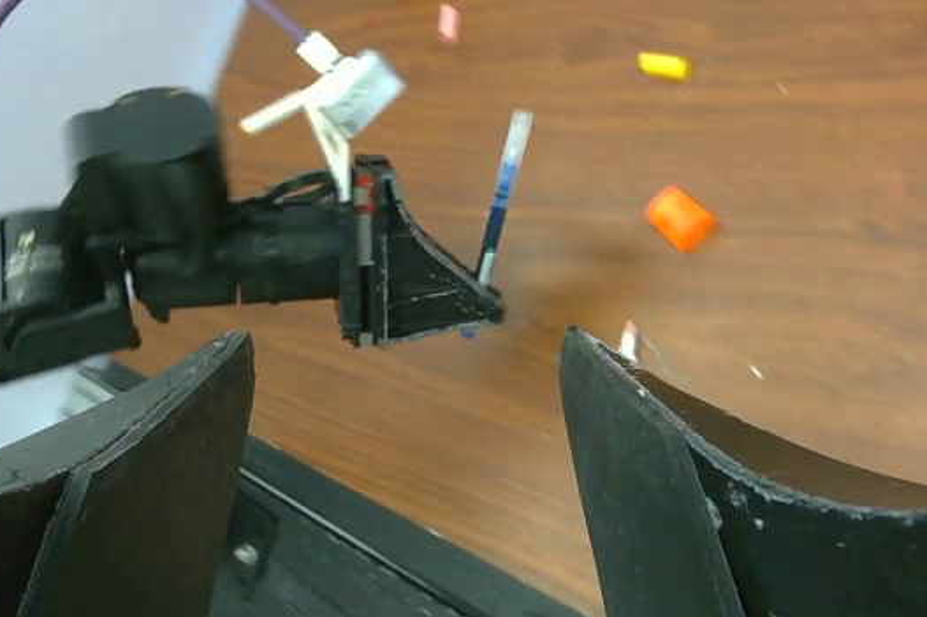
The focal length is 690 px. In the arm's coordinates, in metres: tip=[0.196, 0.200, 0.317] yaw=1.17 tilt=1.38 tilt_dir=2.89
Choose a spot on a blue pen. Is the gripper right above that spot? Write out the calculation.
Blue pen: at (488, 243)
Where the gripper would land: (752, 494)
Gap right in the picture ≈ -0.102 m
Gap up in the picture ≈ 0.147 m
Picture right, in the arm's axes = (cos(yaw), sin(yaw)) = (cos(1.17), sin(1.17)) = (0.390, 0.921)
Picture up, in the arm's axes = (-sin(yaw), cos(yaw)) = (-0.921, 0.390)
Move = gap right × picture right + gap up × picture up = -0.102 × (0.390, 0.921) + 0.147 × (-0.921, 0.390) = (-0.175, -0.037) m
Goal = tip + move = (0.196, 0.200) + (-0.175, -0.037) = (0.021, 0.163) m
Length of the move = √((-0.175)² + (-0.037)²) = 0.179 m
Lined up (within 0.02 m)? 0.179 ≥ 0.02, so no
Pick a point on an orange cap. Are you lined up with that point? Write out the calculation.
Orange cap: at (674, 213)
Where the gripper would land: (752, 494)
Gap right in the picture ≈ -0.006 m
Gap up in the picture ≈ 0.163 m
Picture right, in the arm's axes = (cos(yaw), sin(yaw)) = (cos(1.17), sin(1.17)) = (0.390, 0.921)
Picture up, in the arm's axes = (-sin(yaw), cos(yaw)) = (-0.921, 0.390)
Move = gap right × picture right + gap up × picture up = -0.006 × (0.390, 0.921) + 0.163 × (-0.921, 0.390) = (-0.152, 0.058) m
Goal = tip + move = (0.196, 0.200) + (-0.152, 0.058) = (0.044, 0.258) m
Length of the move = √((-0.152)² + 0.058²) = 0.163 m
Lined up (within 0.02 m)? 0.163 ≥ 0.02, so no
